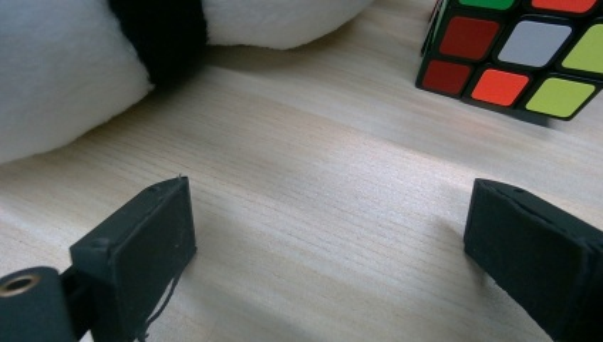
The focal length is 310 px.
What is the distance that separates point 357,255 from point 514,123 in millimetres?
83

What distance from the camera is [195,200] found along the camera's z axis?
0.11 m

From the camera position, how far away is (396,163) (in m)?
0.11

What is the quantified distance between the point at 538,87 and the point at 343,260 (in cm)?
8.9

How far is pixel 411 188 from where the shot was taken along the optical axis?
0.11 metres

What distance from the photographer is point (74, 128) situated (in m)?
0.09

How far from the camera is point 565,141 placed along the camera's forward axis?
116 mm

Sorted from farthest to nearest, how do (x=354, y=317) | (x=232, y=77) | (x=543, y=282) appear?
(x=232, y=77) → (x=354, y=317) → (x=543, y=282)

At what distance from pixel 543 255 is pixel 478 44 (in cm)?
7.2

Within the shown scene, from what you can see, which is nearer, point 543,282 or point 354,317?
point 543,282

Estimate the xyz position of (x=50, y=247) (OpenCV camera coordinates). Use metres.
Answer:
(-0.081, 0.025, 0.099)

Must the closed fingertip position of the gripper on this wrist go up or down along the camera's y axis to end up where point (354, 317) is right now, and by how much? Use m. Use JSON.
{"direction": "down", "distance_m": 0.036}

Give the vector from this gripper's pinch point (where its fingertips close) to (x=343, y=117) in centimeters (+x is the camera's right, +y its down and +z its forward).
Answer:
(0.8, -2.7, 1.0)

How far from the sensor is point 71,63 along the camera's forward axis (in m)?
0.07

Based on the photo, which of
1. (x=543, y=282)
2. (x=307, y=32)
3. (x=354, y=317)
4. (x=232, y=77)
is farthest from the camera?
(x=232, y=77)

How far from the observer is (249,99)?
127 mm

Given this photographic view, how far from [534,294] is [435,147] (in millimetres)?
62

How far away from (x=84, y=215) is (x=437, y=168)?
0.406 feet

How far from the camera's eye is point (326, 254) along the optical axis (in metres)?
0.10

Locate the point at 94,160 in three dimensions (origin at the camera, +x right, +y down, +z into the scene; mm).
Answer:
(-77, -4, 114)

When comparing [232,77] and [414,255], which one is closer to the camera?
[414,255]

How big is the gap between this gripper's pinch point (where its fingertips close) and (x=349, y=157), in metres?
0.01

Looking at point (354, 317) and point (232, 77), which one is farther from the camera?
point (232, 77)

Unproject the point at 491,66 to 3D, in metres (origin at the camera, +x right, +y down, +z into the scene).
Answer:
(0.066, -0.036, 0.106)

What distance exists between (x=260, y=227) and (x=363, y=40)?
99mm

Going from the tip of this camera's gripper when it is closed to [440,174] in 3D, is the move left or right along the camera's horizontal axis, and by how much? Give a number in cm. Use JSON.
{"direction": "right", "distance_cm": 4.1}

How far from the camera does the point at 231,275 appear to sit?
0.310 feet
